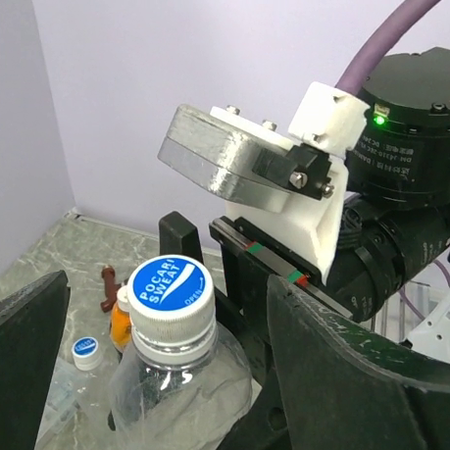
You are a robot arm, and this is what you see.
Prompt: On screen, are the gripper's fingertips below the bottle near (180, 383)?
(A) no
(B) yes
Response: (A)

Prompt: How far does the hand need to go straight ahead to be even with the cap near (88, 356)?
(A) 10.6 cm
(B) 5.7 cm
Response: (A)

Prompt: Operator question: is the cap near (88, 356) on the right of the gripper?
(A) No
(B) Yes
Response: (A)

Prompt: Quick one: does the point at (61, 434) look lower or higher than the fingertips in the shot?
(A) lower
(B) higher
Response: (A)

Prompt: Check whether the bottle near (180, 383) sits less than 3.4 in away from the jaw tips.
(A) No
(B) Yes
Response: (B)

